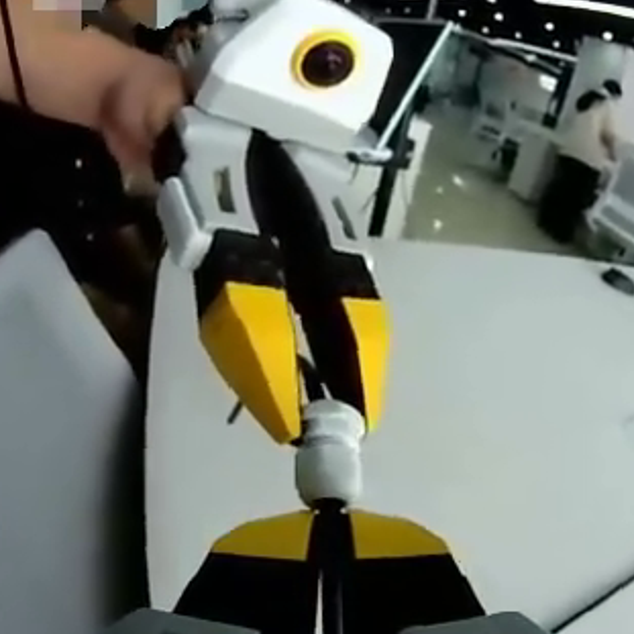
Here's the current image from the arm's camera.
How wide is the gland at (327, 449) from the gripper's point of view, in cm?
1.8cm
